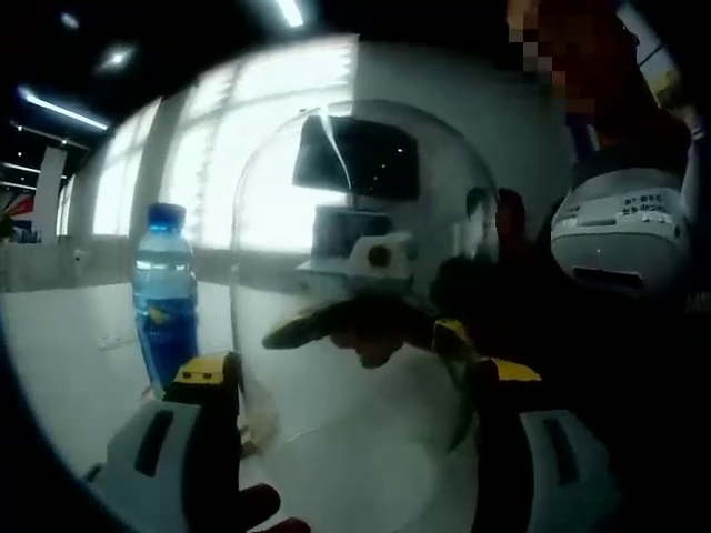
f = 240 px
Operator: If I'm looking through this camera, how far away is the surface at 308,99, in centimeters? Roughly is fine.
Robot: 137 cm.
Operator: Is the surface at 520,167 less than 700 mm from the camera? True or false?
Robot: False.
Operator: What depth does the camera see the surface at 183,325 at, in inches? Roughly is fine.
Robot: 6 in.
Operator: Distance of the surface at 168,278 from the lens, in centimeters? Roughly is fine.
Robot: 14 cm.
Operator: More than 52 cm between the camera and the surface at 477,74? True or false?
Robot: True.
